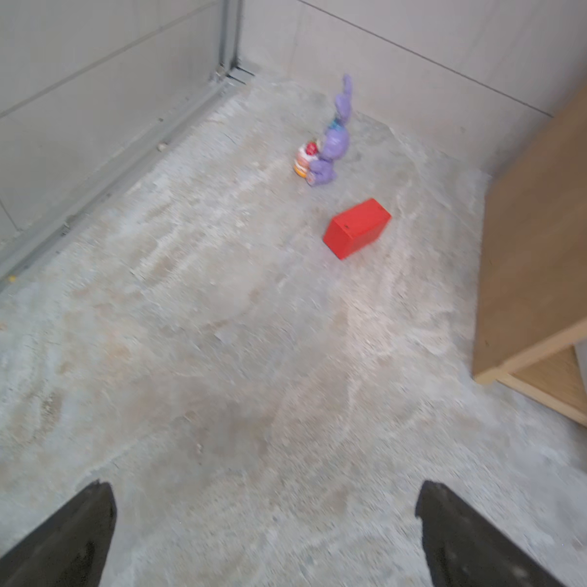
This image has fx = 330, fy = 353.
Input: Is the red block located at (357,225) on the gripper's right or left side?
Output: right
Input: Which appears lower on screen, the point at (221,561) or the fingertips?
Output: the point at (221,561)
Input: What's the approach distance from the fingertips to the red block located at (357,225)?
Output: 229 millimeters
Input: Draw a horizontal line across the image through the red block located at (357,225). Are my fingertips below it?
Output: yes
